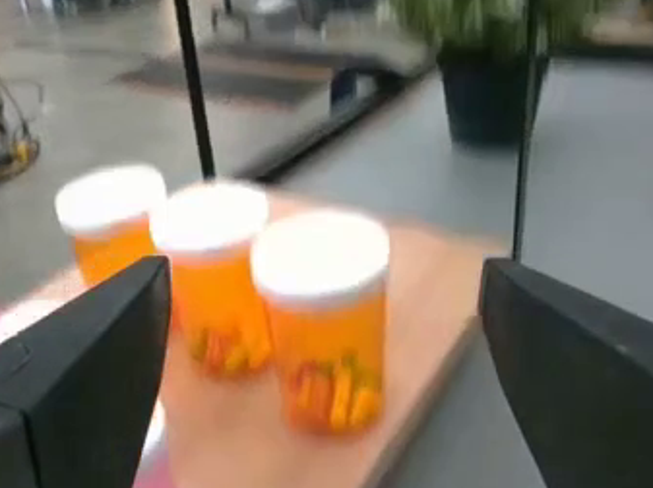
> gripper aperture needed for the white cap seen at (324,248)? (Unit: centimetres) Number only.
4.3
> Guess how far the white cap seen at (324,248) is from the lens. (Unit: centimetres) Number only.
20.4
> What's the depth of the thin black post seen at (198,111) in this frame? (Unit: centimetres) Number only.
39.9
